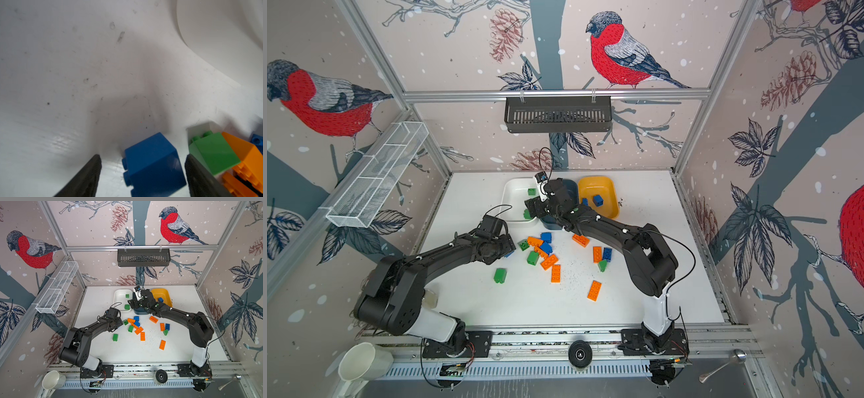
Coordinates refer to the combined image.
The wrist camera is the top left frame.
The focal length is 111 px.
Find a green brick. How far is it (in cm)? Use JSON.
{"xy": [214, 153], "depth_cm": 10.6}
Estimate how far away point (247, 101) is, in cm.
13.6
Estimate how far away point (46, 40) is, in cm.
8.2
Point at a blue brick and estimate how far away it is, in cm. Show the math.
Pixel: (153, 164)
Edges: (125, 181), (178, 158)
Apparent size = √((178 − 125)² + (181 − 158)²) = 58 px
Physical size ≈ 4.3 cm
Distance = focal length × physical size ÷ apparent size = 111 × 4.3 ÷ 58 = 8.2 cm
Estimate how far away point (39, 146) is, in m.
0.088
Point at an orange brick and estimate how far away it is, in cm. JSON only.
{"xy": [251, 162], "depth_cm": 10.6}
